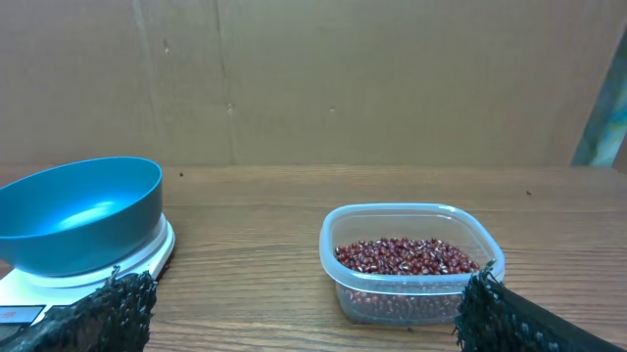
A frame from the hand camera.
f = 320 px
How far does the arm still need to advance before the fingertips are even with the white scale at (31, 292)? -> 160 millimetres
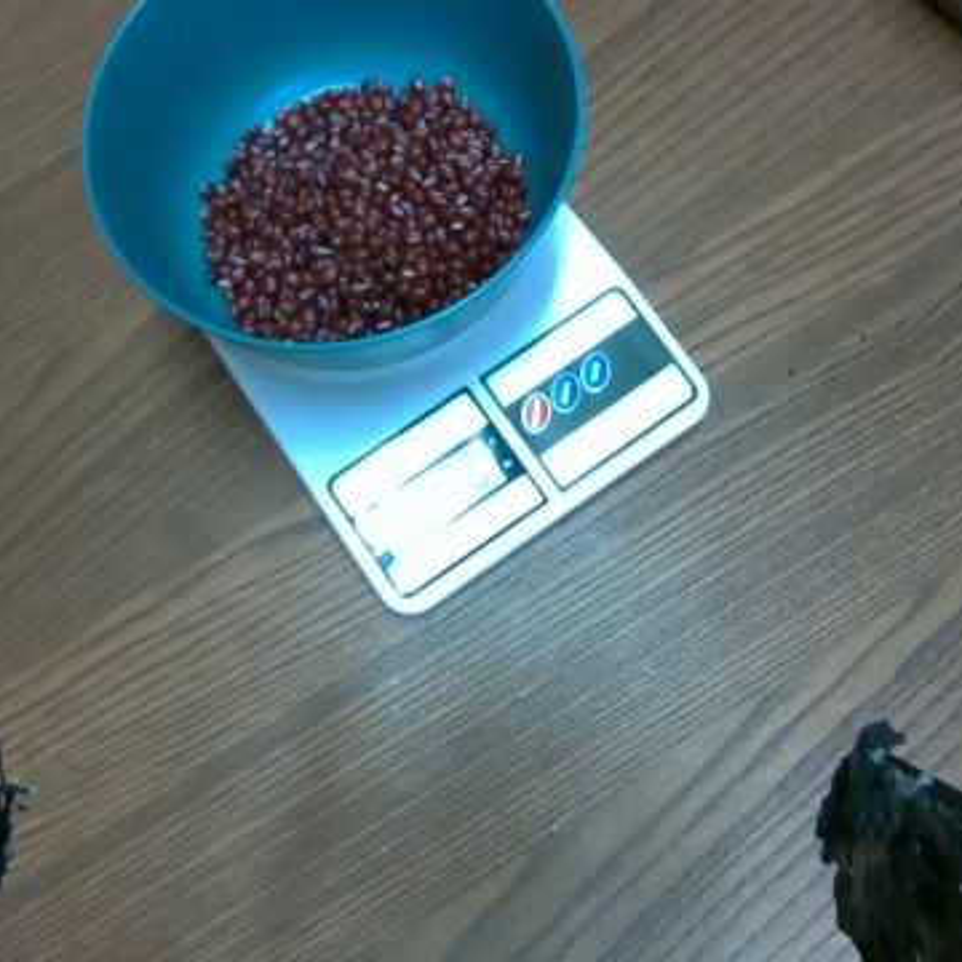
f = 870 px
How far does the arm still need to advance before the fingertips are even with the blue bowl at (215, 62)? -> 301 millimetres
